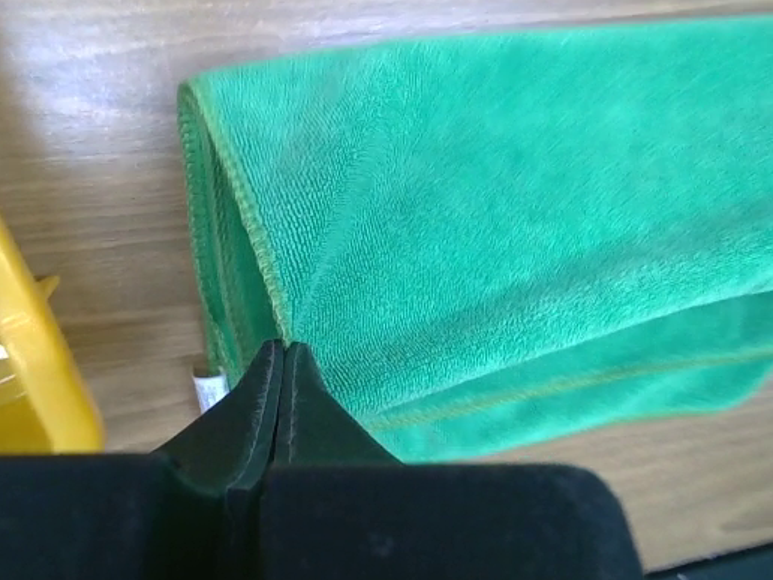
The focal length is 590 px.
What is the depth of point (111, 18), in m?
0.19
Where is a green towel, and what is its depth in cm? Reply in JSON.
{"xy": [520, 234], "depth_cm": 18.3}
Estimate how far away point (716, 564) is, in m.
0.32
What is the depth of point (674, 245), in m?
0.20
